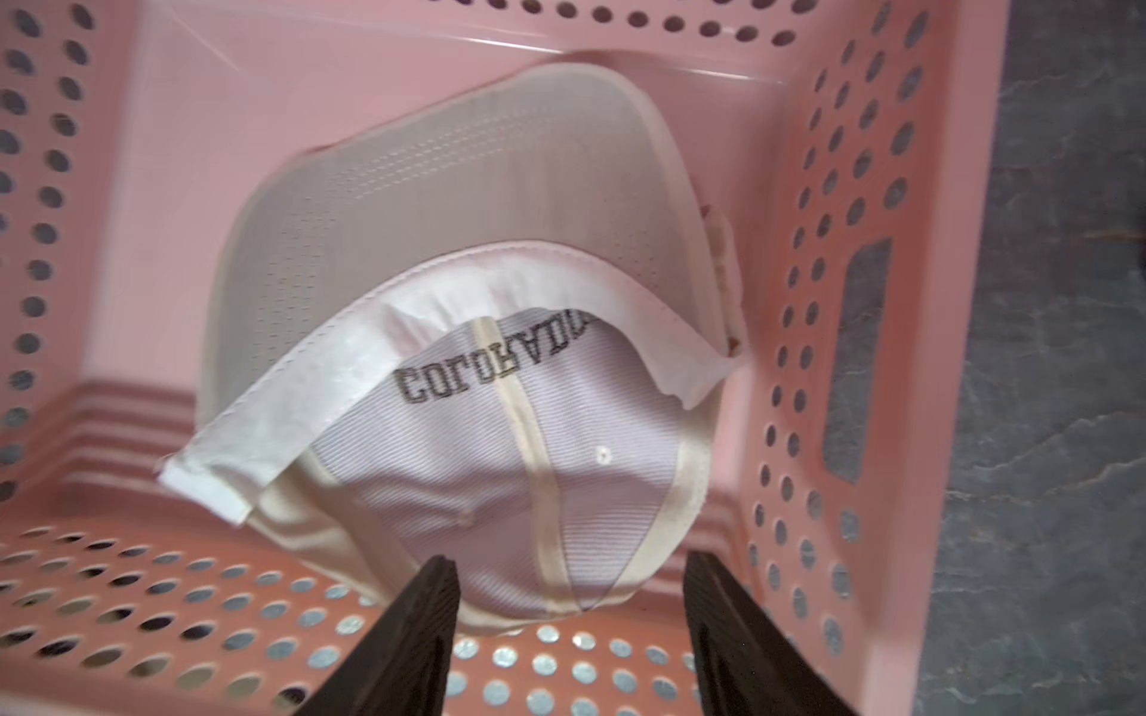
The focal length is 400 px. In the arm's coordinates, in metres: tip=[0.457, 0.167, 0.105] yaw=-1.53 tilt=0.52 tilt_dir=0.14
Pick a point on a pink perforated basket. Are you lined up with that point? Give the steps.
Pink perforated basket: at (825, 105)
Where the gripper would land: (577, 490)
Offset right in the picture ≈ 0.095 m
Offset up in the picture ≈ 0.142 m
Picture right, in the arm's axes = (cos(yaw), sin(yaw)) = (cos(-1.53), sin(-1.53)) = (0.041, -0.999)
Picture up, in the arm's axes = (-sin(yaw), cos(yaw)) = (0.999, 0.041)
Move = offset right × picture right + offset up × picture up = 0.095 × (0.041, -0.999) + 0.142 × (0.999, 0.041) = (0.146, -0.089) m
New position = tip + move = (0.457, 0.167) + (0.146, -0.089) = (0.603, 0.078) m
Distance to move = √(0.146² + (-0.089)²) = 0.171 m
Lined up (within 0.02 m)? 0.171 ≥ 0.02, so no
